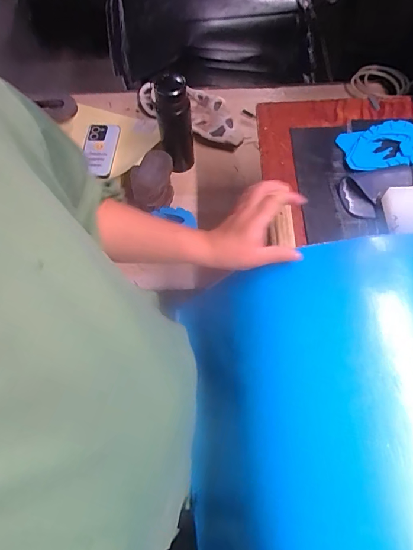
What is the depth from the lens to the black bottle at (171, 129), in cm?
81.6
